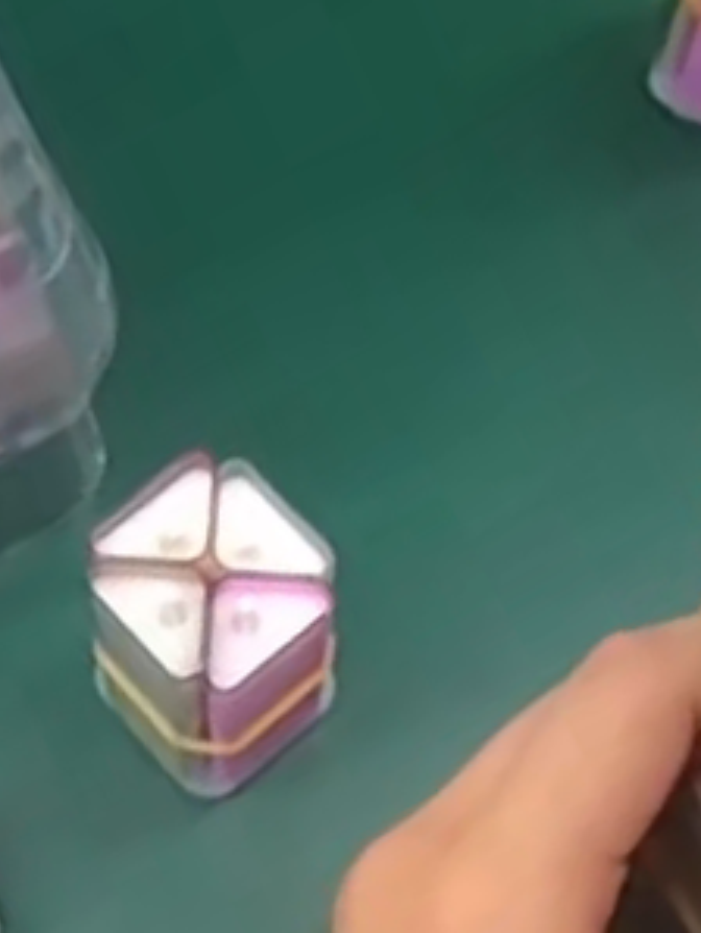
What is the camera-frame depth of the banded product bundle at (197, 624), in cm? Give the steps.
Edge pixels: (206, 452), (206, 798)
True span across the view ≈ 5.8 cm
Span in pixels = 798 - 452 = 346 px
Focal length ≈ 1810 px
Distance from the camera = focal length × true span / span in pixels = 1810 × 5.8 / 346 = 30.3 cm
